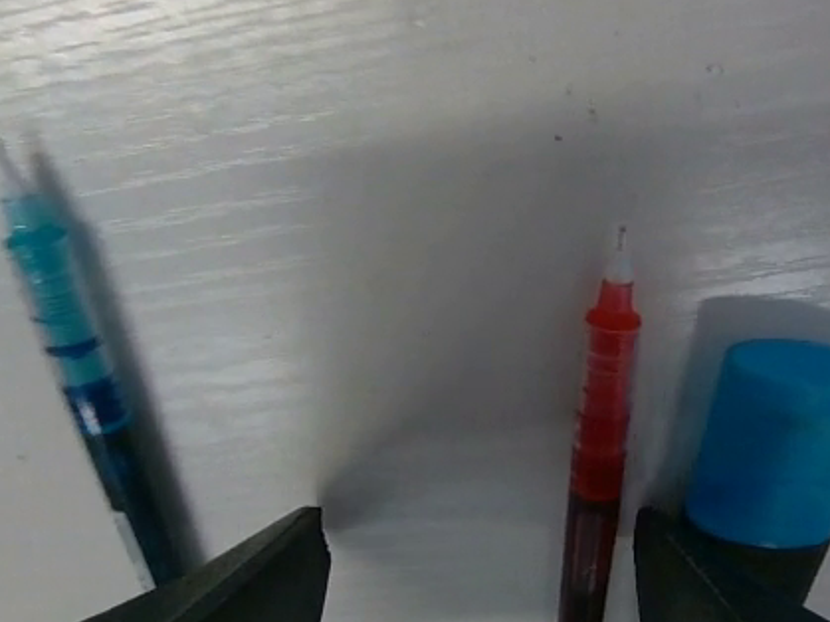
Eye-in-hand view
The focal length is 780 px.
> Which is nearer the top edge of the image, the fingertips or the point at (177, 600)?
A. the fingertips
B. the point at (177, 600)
A
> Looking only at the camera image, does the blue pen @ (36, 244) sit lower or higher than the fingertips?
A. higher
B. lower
A
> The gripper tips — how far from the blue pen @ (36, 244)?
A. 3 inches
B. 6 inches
A
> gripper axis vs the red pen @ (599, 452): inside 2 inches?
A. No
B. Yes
B
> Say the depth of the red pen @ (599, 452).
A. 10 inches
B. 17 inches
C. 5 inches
C
